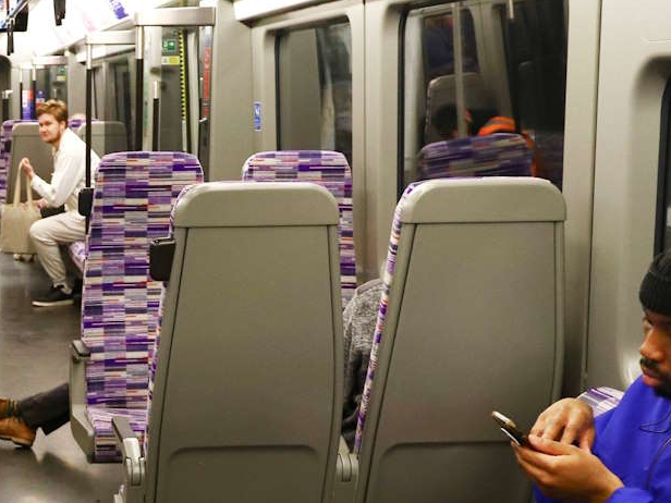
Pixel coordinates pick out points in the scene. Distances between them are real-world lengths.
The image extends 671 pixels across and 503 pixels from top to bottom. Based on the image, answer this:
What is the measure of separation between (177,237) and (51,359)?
438 centimetres

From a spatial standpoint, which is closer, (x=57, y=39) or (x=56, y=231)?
(x=56, y=231)

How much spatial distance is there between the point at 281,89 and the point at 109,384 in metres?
3.15

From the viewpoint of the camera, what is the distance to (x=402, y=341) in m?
2.90

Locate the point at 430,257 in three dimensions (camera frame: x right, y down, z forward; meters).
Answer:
(0.22, 0.01, 2.84)

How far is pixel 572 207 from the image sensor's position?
11.2ft

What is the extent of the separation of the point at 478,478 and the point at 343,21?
3.17 metres

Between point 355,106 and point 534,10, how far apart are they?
144cm

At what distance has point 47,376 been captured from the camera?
6540 mm

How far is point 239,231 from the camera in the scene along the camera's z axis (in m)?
2.83

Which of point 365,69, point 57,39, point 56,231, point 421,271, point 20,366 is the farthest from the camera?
point 57,39

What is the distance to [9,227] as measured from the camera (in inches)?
360

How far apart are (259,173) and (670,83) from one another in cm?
222

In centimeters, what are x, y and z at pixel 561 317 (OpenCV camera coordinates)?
(55, 16, 299)

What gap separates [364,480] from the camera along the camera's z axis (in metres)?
3.09

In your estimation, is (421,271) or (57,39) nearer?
(421,271)

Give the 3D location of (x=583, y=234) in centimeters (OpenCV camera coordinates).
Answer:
(68, -5, 338)

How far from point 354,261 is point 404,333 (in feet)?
6.31

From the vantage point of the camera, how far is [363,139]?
17.2 ft

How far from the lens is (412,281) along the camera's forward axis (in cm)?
284

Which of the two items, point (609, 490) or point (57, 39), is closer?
point (609, 490)

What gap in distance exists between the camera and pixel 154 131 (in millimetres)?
8124

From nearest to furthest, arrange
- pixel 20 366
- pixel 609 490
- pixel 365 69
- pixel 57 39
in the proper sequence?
pixel 609 490, pixel 365 69, pixel 20 366, pixel 57 39
